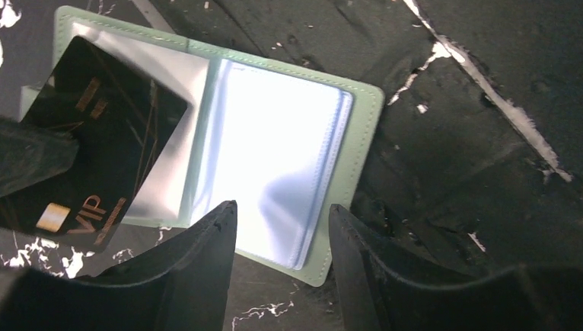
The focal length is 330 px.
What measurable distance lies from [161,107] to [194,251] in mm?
90

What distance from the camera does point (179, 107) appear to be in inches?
6.27

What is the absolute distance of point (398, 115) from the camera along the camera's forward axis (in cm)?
14.7

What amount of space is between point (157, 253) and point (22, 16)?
22.3 centimetres

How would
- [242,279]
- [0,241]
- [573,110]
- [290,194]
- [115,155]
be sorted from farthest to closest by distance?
[0,241] → [242,279] → [290,194] → [115,155] → [573,110]

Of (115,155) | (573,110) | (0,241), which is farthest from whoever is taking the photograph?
(0,241)

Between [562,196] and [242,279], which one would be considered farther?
[242,279]

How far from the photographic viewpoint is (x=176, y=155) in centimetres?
18.2

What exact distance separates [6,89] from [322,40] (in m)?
0.233

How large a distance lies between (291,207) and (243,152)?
0.125 ft

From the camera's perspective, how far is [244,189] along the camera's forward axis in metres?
0.176

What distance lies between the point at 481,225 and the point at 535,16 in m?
0.084

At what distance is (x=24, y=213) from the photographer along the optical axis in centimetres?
13.4

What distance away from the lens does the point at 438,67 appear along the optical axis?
0.449ft

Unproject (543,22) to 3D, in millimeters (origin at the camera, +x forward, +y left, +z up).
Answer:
(120, -92, 52)

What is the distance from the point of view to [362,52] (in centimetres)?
14.7

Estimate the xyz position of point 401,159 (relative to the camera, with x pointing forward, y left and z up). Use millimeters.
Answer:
(150, -50, 3)

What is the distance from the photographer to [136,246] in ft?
0.709

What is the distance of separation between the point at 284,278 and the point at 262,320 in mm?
33

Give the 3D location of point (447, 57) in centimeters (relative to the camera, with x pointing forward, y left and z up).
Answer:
(13.5, -6.3, 4.4)

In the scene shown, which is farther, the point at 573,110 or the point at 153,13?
the point at 153,13

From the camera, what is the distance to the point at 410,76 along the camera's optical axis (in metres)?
0.142
